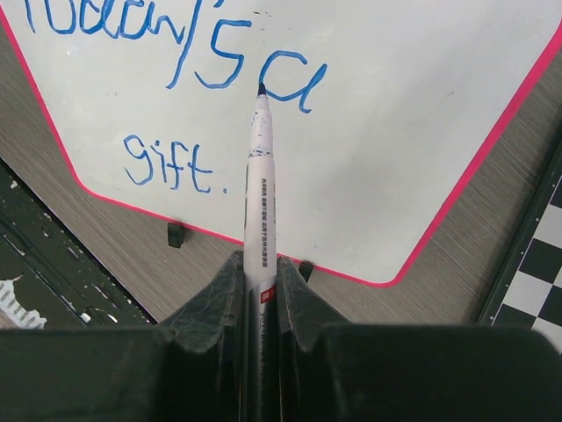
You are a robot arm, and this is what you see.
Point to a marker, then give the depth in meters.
<260, 176>, 0.127 m
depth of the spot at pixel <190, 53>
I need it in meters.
0.247 m
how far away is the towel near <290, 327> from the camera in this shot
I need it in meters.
Not visible
